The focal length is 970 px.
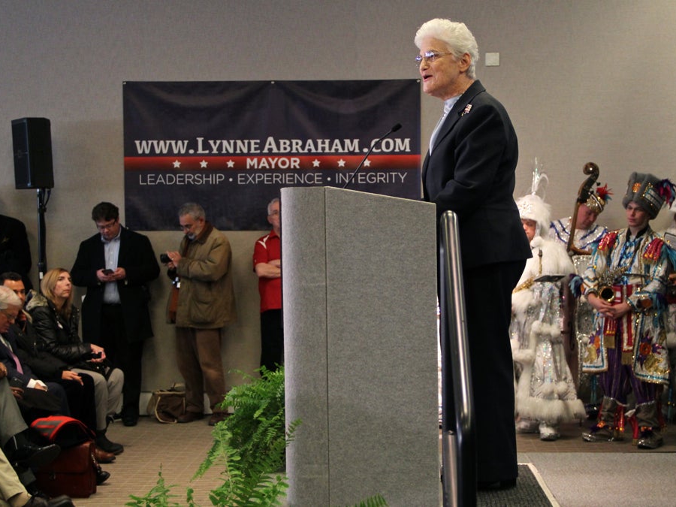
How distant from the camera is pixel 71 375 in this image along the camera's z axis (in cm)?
589

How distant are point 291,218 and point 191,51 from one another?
5656mm

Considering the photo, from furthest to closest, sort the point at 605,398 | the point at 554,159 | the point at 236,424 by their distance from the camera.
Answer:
1. the point at 554,159
2. the point at 605,398
3. the point at 236,424

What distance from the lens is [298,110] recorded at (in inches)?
299

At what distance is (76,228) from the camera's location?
7814 mm

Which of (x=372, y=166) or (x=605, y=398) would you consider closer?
(x=605, y=398)

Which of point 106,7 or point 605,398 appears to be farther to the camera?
point 106,7

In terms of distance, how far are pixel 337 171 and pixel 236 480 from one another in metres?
5.69

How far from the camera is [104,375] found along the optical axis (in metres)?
6.38

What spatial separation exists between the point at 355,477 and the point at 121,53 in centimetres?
602

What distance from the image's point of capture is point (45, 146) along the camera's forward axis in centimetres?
736

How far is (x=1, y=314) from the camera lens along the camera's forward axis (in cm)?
535

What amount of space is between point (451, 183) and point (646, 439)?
335 cm

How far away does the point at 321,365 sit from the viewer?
7.64ft

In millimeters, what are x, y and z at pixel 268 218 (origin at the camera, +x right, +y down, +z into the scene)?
(-539, -268, 7499)

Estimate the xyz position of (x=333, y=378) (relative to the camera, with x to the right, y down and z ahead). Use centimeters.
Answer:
(-1, 30, 233)

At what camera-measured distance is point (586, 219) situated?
693 cm

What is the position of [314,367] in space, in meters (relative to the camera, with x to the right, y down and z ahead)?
(-0.06, 0.28, 2.33)

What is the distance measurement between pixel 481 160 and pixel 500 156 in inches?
3.5

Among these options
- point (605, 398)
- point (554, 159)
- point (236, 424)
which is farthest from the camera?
point (554, 159)

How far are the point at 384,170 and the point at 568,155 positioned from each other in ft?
4.64

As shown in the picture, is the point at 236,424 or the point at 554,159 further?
the point at 554,159

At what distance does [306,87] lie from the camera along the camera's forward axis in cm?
759
